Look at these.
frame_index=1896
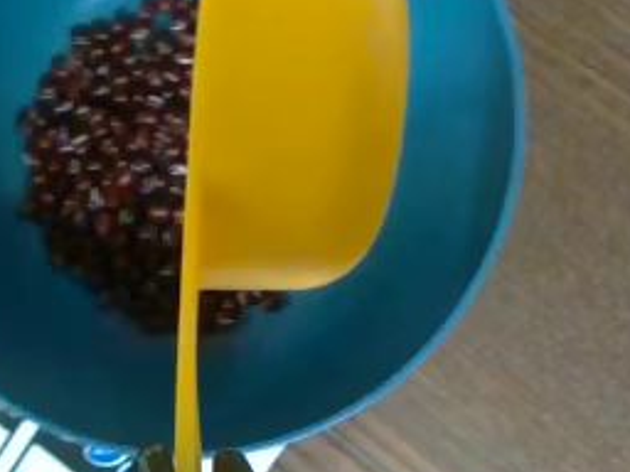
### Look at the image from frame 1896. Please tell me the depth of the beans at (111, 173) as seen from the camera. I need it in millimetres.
Approx. 249 mm.

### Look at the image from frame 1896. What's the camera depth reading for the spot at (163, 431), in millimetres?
Approx. 204 mm.

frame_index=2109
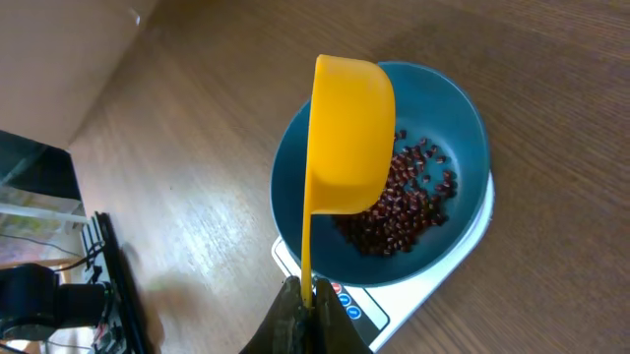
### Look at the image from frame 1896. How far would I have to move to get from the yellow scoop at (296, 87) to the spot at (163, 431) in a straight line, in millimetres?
Approx. 121 mm.

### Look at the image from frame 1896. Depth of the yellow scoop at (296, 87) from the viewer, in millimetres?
Approx. 112 mm.

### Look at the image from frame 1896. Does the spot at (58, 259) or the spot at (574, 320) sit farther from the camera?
The spot at (574, 320).

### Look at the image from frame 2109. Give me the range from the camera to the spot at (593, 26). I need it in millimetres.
Approx. 268 mm.

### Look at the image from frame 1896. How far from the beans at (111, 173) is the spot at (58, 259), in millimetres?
Approx. 33 mm.

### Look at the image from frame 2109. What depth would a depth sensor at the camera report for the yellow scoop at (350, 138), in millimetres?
Approx. 110 mm.

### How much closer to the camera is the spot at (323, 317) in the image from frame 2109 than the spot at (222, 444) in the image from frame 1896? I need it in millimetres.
128 mm.

